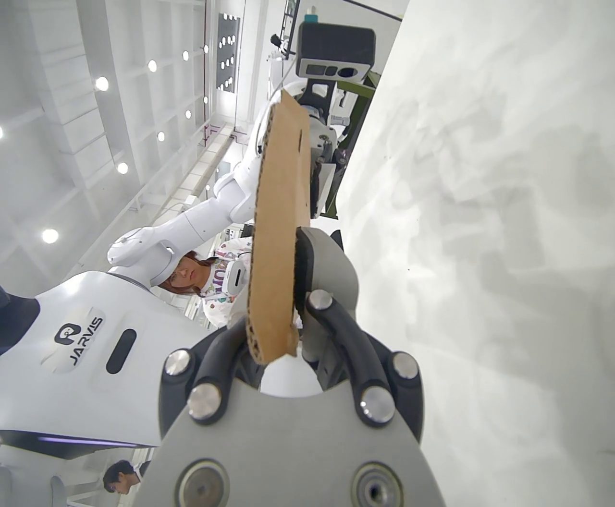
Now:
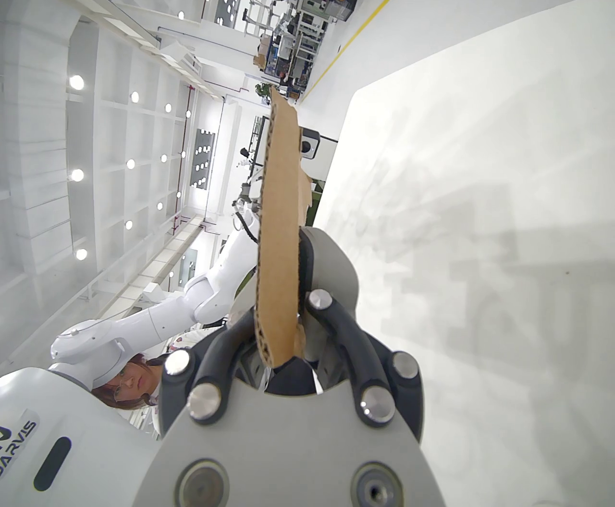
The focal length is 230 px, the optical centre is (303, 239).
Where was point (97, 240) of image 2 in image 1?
[134, 153]
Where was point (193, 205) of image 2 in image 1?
[221, 112]
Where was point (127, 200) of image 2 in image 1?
[155, 109]
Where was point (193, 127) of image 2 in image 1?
[215, 12]
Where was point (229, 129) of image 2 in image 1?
[256, 13]
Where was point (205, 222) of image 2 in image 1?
[235, 132]
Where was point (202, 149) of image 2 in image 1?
[226, 40]
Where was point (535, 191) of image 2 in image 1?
out of view
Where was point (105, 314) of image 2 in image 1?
[154, 224]
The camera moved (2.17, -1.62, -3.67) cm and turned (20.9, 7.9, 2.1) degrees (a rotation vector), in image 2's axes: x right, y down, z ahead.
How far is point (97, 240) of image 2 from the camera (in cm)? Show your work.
Match in image 1: (134, 153)
Lens distortion: too large to triangulate
Estimated depth ≈ 422.9 cm
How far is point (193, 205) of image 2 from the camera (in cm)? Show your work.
Match in image 1: (221, 112)
Lens distortion: small
Without the rotation = (221, 112) rotated by (-20.9, -7.9, -2.1) degrees = (192, 206)
Parallax in x = 192 − 193 = -1 px, too small to triangulate
Estimated depth ≈ 643.9 cm
